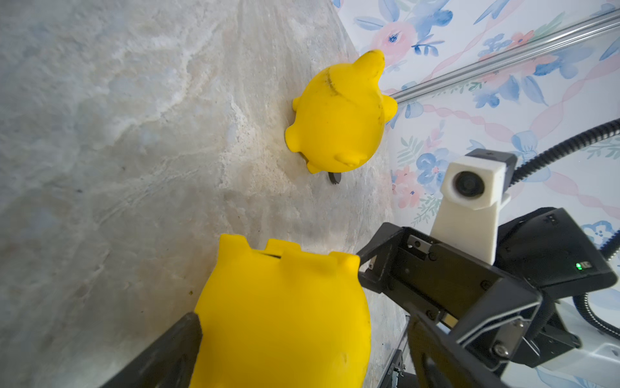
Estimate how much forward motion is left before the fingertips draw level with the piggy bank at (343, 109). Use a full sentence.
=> The forward offset of the piggy bank at (343, 109) from the gripper's fingertips along the tool axis is 15.9 centimeters.
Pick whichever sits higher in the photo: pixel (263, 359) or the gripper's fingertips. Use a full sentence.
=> In the photo, the gripper's fingertips appear higher than pixel (263, 359).
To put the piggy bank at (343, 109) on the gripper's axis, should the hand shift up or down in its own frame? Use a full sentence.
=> To aim directly at the piggy bank at (343, 109), the end effector must shift, in its own frame, up.
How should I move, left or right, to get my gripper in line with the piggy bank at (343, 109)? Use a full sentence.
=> From the hand's current position, the piggy bank at (343, 109) is to the right.
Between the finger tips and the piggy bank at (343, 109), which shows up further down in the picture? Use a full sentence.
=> The finger tips are further down in the picture.
